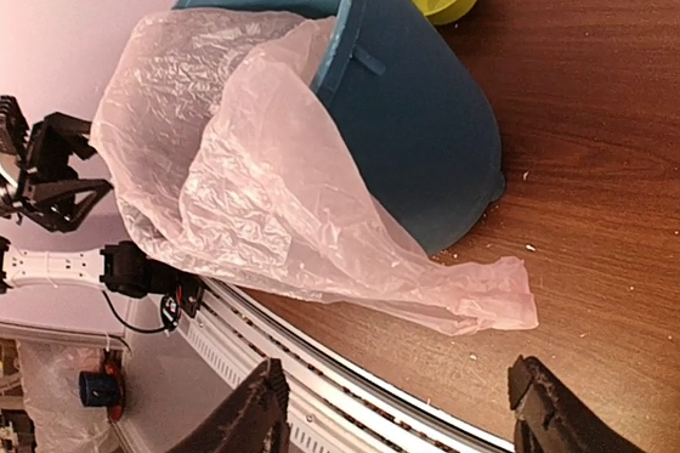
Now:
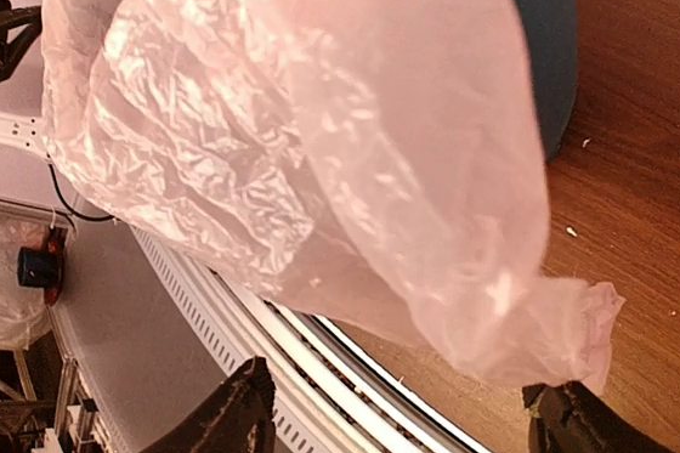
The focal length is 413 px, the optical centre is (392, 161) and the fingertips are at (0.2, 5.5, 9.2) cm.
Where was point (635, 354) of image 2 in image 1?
[608, 330]
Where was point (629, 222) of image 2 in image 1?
[574, 227]
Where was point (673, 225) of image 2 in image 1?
[611, 218]
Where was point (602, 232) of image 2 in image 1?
[554, 241]
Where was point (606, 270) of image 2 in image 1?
[565, 269]
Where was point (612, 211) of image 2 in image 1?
[559, 223]
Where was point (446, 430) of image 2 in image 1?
[452, 425]
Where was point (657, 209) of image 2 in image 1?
[595, 210]
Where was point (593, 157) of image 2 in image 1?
[533, 185]
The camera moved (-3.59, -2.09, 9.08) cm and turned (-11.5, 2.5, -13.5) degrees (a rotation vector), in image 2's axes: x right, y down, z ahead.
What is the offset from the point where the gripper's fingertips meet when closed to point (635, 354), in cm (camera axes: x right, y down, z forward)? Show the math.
Match in image 1: (608, 330)
Lens distortion: too large to triangulate
Depth ≈ 23.9 cm
Right of the camera ≈ 17.6 cm
Down from the camera ≈ 13.9 cm
Offset = (right, down, depth) − fingertips = (17.6, 13.9, 23.9) − (0.2, 5.5, 9.2) = (17.4, 8.4, 14.7) cm
Between the fingers? no
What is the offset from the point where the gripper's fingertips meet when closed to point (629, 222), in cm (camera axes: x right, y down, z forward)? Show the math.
Match in image 1: (574, 227)
Lens distortion: too large to triangulate
Depth ≈ 26.4 cm
Right of the camera ≈ 17.3 cm
Down from the camera ≈ 4.5 cm
Offset = (right, down, depth) − fingertips = (17.3, 4.5, 26.4) − (0.2, 5.5, 9.2) = (17.1, -1.0, 17.2) cm
Between the fingers? no
